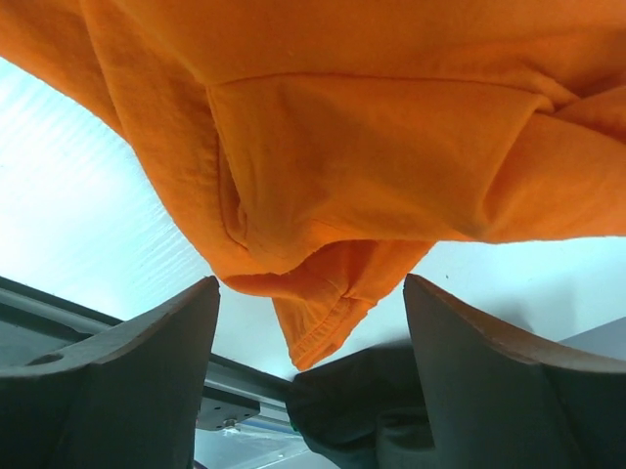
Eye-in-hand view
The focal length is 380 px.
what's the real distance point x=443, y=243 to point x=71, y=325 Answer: roughly 0.242 metres
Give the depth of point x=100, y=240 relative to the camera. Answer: roughly 0.192 metres
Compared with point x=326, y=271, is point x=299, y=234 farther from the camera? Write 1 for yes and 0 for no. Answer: 0
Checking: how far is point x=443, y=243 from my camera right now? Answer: roughly 0.241 metres
